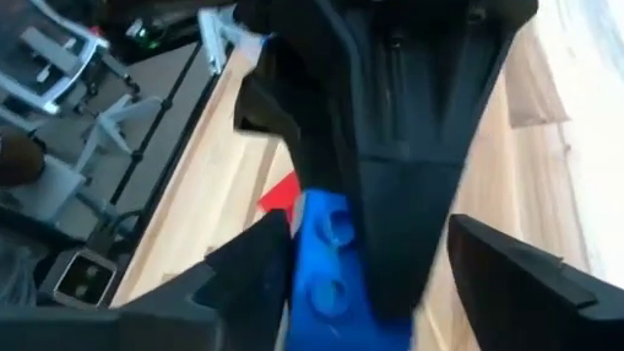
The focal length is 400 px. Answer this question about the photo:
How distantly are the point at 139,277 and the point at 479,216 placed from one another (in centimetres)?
31.6

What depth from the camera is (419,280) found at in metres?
0.09

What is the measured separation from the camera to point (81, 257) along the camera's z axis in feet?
1.24

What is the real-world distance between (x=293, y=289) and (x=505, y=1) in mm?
82

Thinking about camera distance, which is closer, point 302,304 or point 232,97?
point 302,304

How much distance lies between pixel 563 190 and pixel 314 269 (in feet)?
0.74

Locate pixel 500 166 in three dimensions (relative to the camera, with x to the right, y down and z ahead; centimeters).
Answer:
(13.6, -0.7, 27.9)

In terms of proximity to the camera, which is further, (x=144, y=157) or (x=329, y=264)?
(x=144, y=157)

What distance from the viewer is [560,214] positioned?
24.1 centimetres

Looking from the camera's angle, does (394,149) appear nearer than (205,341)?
No

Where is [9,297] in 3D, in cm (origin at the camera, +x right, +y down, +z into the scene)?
(-54.5, 21.9, 75.7)

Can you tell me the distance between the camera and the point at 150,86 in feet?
8.77

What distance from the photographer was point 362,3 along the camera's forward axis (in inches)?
3.47

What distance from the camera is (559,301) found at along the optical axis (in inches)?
2.38

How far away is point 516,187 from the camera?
265 millimetres

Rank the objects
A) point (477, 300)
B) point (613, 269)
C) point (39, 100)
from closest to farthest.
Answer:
point (477, 300) → point (613, 269) → point (39, 100)

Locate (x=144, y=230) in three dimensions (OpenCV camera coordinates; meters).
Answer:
(-0.177, 0.057, 0.437)

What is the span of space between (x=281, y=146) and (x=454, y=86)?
0.32m

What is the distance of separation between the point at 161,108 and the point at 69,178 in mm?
1821

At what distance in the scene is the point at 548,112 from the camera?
28.5 centimetres

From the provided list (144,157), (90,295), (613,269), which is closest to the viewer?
(613,269)

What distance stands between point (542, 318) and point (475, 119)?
48 mm

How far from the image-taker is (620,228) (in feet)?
0.72
